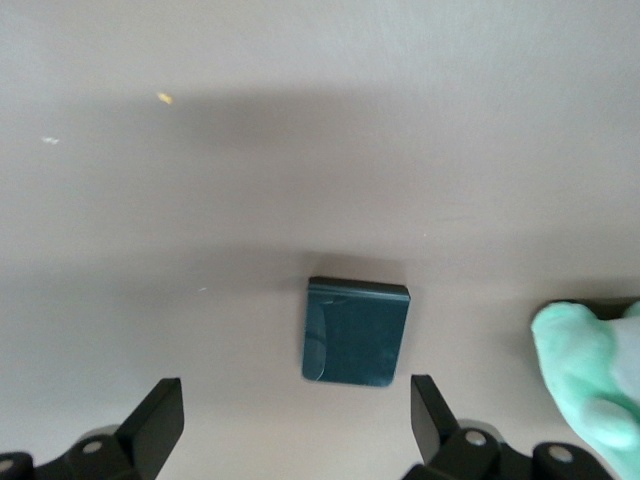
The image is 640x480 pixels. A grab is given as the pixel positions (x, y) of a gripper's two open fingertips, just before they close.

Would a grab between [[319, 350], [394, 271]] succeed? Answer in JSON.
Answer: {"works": false, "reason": "finger_hits_object"}

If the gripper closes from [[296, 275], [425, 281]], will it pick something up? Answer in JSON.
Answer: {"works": false, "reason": "slips"}

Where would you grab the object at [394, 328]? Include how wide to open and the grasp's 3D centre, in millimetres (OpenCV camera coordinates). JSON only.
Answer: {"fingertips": [[291, 326], [412, 337]], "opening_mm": 90, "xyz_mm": [22, 67, 286]}

